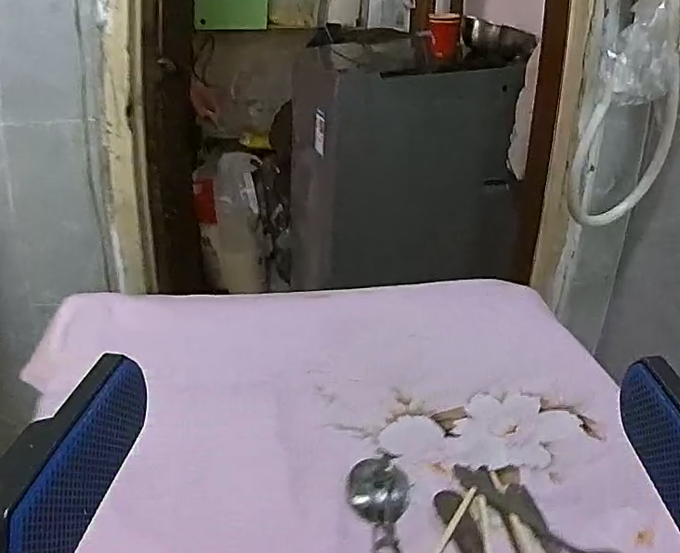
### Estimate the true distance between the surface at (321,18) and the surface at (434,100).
About 0.890 m

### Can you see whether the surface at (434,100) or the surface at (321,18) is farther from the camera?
The surface at (321,18)

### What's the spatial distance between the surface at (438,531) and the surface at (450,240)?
About 1.040 m

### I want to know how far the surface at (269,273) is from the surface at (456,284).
About 1.333 m

